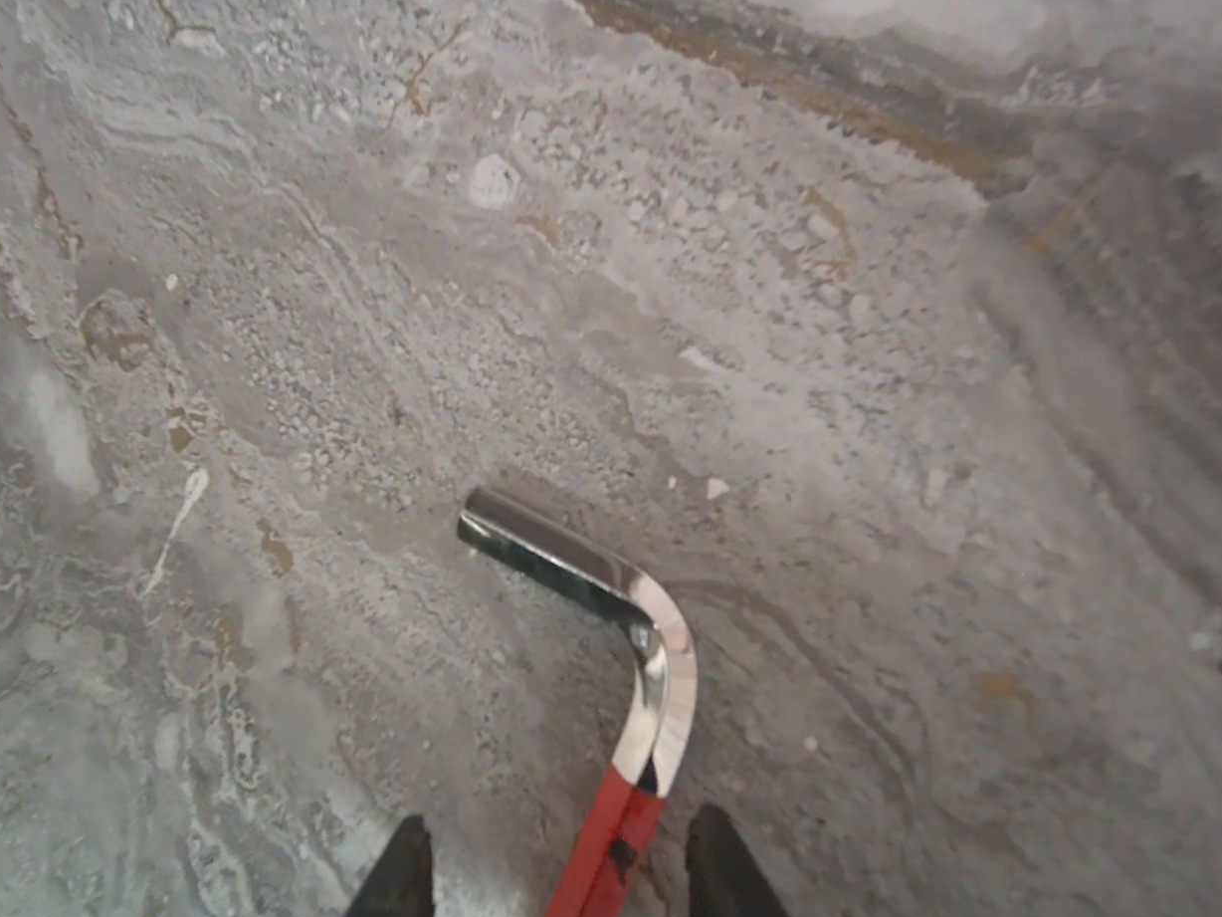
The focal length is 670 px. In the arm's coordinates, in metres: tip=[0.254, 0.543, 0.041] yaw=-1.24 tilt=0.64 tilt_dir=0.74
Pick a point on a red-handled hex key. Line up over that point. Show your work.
Red-handled hex key: at (503, 526)
Going straight down, the gripper lands at: (578, 793)
Error right in the picture ≈ -0.013 m
Error up in the picture ≈ 0.045 m
Picture right, in the arm's axes = (cos(yaw), sin(yaw)) = (cos(-1.24), sin(-1.24)) = (0.325, -0.946)
Picture up, in the arm's axes = (-sin(yaw), cos(yaw)) = (0.946, 0.325)
Move = error right × picture right + error up × picture up = -0.013 × (0.325, -0.946) + 0.045 × (0.946, 0.325) = (0.038, 0.027) m
Goal = tip + move = (0.254, 0.543) + (0.038, 0.027) = (0.292, 0.570) m
Distance to move = √(0.038² + 0.027²) = 0.047 m
Lined up already (within 0.02 m)? 0.047 ≥ 0.02, so no
